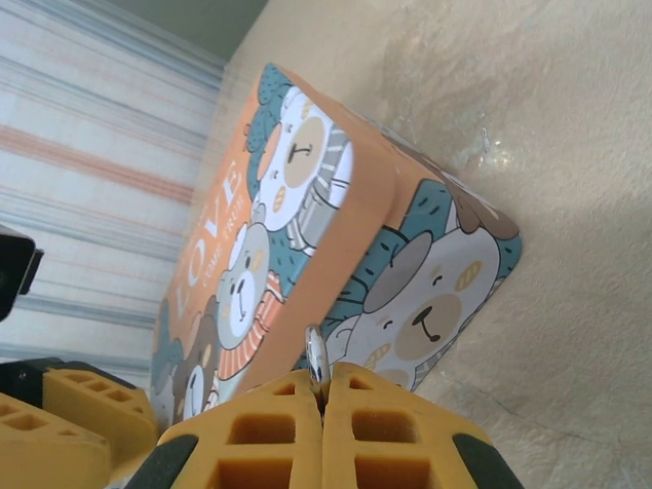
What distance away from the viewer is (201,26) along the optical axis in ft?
2.315

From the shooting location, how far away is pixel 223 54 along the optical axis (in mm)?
767

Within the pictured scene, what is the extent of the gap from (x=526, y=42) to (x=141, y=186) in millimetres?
654

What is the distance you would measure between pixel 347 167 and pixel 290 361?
60mm

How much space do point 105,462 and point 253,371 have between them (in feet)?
0.220

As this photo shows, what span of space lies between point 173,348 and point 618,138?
0.643 ft

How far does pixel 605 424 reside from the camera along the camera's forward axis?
0.101m

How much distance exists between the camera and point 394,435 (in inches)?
2.92

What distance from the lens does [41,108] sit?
0.614 meters

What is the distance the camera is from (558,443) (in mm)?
109

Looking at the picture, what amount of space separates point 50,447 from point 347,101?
23.8cm

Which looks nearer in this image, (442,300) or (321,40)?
(442,300)

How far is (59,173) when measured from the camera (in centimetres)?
61.8

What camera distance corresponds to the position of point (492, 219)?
0.129 metres

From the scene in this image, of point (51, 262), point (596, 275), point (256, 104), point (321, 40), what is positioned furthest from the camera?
point (51, 262)

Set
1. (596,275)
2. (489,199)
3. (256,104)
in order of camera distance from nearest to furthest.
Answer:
(596,275), (489,199), (256,104)

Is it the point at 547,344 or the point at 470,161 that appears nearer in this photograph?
the point at 547,344

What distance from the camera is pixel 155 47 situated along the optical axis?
71.1cm

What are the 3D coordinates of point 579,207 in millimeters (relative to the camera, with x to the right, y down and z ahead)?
(76, -11, 120)

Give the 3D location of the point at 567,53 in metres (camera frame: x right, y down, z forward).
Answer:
(0.083, -0.065, 0.138)

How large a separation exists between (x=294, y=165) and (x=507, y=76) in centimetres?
9.7

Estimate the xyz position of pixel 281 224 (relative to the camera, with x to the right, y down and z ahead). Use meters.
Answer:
(-0.013, -0.006, 0.120)

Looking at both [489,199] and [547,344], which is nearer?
[547,344]
